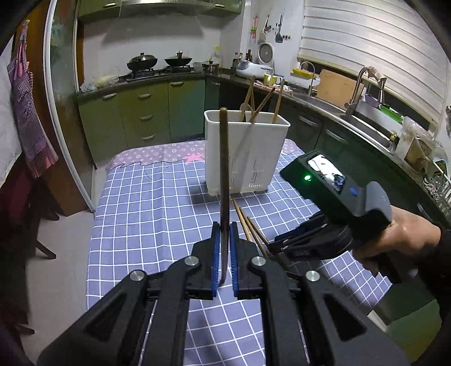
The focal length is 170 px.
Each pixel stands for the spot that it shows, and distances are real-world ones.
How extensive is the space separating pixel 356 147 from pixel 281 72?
1.190 meters

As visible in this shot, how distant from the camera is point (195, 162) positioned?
17.19 inches

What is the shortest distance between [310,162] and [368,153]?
0.734 m

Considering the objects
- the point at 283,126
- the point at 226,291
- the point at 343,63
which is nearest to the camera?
the point at 226,291

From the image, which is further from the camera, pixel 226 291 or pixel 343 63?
pixel 343 63

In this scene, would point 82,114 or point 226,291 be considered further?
point 82,114

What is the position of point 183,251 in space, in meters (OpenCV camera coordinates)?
(-0.064, 0.105, 0.258)

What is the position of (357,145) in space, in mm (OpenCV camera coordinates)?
(638, -188, 625)

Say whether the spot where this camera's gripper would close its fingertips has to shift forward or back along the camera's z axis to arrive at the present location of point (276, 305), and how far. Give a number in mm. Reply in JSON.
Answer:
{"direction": "back", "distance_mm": 79}

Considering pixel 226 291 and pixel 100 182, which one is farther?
pixel 100 182

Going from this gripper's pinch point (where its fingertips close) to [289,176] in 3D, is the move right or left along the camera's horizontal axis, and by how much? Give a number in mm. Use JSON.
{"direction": "right", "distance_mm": 67}

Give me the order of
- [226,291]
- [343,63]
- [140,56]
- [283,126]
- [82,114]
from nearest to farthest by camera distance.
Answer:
1. [226,291]
2. [283,126]
3. [343,63]
4. [82,114]
5. [140,56]

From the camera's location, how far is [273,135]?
281 millimetres

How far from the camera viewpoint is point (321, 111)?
762mm

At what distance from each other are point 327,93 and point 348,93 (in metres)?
0.188

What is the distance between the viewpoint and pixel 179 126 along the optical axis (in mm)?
1772

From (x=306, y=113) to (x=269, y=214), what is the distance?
2.526ft

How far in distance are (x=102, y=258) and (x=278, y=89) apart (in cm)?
126.8

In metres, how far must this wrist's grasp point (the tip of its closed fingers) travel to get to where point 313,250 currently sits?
0.097

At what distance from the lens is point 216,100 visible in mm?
1525

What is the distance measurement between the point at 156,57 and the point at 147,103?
0.737 metres

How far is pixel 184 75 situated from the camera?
1404 mm

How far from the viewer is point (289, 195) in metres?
0.376

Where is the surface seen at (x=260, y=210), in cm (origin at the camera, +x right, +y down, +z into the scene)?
(7.3, 4.9, 33.6)

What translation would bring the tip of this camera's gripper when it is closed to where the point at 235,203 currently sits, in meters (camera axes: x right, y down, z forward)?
(0.024, 0.001, 0.209)

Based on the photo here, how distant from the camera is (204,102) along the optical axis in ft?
5.661

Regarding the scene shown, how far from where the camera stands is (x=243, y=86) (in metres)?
1.142
